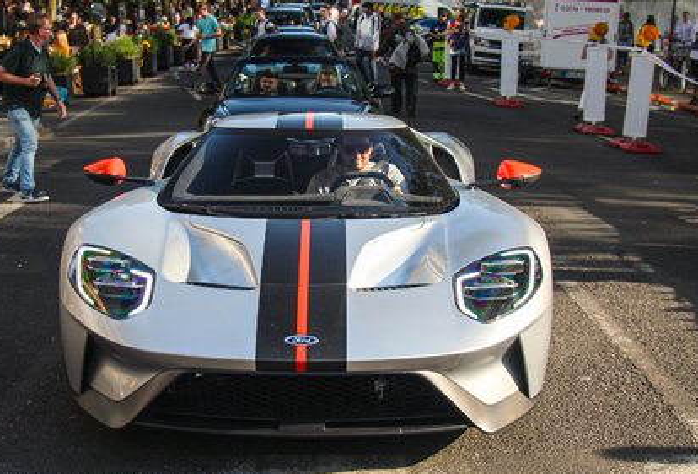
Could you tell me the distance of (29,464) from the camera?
360cm

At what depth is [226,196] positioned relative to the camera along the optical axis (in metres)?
4.46

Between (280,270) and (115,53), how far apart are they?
18.5 meters

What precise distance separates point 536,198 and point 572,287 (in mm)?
3518

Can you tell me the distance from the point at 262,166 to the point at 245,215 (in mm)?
651

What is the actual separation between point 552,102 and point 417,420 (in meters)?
19.2

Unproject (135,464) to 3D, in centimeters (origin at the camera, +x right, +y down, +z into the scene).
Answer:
(-81, 86, 364)

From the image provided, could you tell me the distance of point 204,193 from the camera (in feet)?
14.9

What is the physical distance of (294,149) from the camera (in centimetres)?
490

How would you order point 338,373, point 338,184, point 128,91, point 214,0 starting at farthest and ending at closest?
point 214,0, point 128,91, point 338,184, point 338,373

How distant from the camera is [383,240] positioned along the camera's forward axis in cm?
397

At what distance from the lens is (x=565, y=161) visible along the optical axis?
12.7 metres

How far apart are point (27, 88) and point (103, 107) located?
30.0ft

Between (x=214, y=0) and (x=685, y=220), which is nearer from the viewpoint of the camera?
(x=685, y=220)

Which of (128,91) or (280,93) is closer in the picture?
(280,93)

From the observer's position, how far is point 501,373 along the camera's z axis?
144 inches

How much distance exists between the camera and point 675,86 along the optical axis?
2556 centimetres

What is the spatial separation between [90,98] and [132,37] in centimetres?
459

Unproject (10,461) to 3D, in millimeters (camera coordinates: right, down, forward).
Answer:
(-1280, 850, 3625)

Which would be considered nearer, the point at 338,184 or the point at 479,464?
the point at 479,464

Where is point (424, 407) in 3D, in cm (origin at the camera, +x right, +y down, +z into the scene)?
(27, 61, 352)

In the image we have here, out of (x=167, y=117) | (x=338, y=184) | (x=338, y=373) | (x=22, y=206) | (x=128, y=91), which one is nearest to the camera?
(x=338, y=373)

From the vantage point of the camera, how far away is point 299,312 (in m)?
3.55
